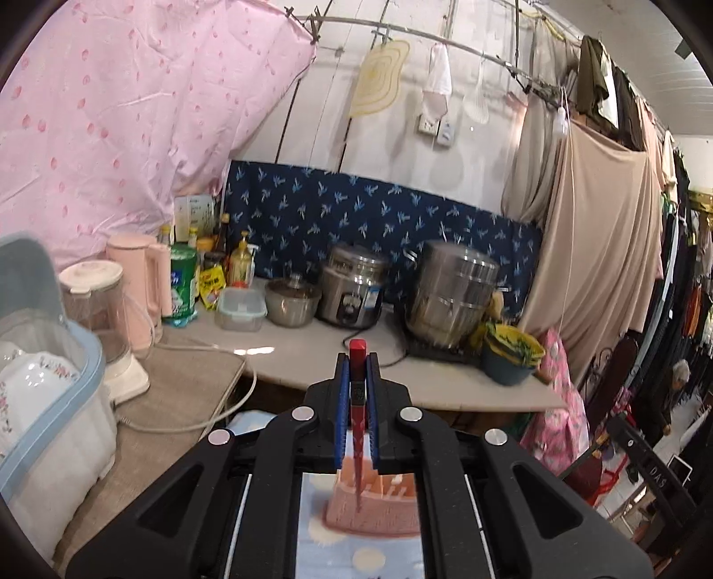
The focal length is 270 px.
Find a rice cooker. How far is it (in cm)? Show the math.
Pixel: (351, 285)
Endpoints: (320, 282), (383, 292)
Apparent size = sqrt((383 - 320)^2 + (292 - 282)^2) = 64 px
Real size ≈ 21.3 cm
Distance from the camera = focal length * real size / apparent size = 270 * 21.3 / 64 = 89.9 cm
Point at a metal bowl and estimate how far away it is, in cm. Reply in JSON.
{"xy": [292, 300], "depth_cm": 82.2}
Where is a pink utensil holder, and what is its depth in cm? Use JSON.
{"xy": [374, 508], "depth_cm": 27.6}
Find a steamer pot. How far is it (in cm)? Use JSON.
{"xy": [452, 293], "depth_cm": 80.0}
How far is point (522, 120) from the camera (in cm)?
103.9
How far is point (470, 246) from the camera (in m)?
1.134
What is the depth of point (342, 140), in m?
1.087
